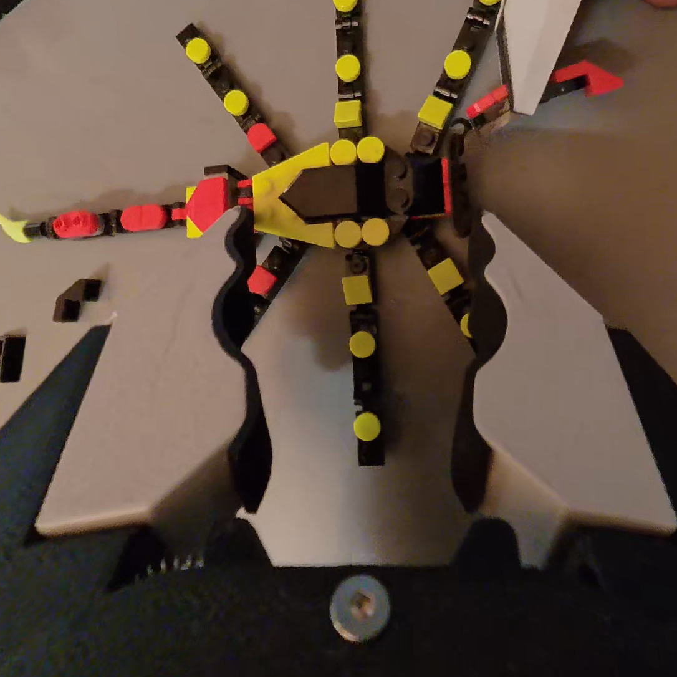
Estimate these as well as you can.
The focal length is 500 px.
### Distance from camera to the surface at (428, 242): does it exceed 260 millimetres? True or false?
false

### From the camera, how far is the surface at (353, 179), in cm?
~13.9 centimetres

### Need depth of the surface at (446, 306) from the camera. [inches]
~6.1 inches

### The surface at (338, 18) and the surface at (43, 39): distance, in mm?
~115 millimetres

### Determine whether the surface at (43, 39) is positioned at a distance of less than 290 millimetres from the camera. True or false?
true

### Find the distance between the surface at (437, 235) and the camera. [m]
~0.155 metres

